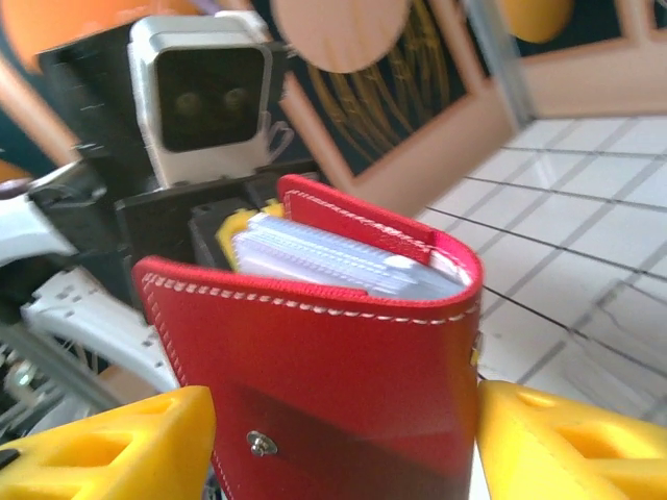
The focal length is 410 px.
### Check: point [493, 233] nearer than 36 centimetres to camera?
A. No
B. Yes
A.

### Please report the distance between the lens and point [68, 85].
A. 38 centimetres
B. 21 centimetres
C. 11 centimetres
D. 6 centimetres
B.

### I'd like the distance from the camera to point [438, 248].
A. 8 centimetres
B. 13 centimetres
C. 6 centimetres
A.

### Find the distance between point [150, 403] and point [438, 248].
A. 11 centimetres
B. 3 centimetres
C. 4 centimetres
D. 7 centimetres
D.

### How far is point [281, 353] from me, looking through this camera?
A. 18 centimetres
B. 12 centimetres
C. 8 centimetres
C.

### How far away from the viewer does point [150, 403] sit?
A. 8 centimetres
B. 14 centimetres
A.

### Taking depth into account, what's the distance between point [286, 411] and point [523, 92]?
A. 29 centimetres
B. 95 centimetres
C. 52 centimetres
B.

